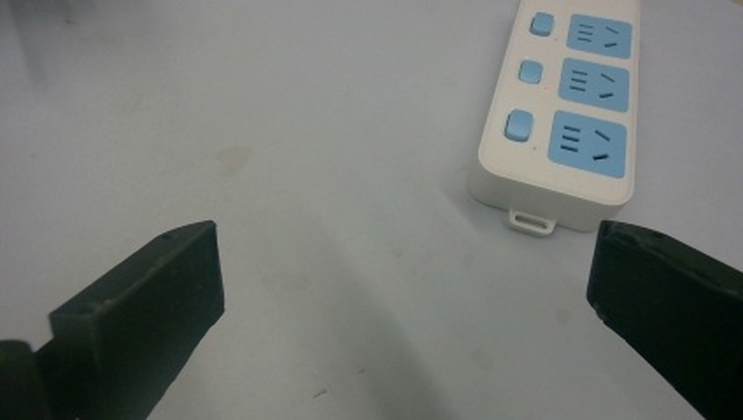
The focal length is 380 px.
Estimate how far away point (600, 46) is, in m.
0.21
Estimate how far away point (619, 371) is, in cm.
15.8
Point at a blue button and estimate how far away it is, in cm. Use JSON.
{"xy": [519, 123], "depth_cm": 18.6}
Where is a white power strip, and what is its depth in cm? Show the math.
Pixel: (552, 170)
Endpoints: (490, 114), (635, 119)
Size in the image = sqrt((635 - 490)**2 + (119 - 114)**2) = 145 px
True size ~ 7.1 cm
Depth = focal length * true size / size in the image = 380 * 7.1 / 145 = 18.6 cm
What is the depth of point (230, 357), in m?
0.17
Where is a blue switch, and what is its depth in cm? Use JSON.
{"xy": [530, 72], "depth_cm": 20.6}
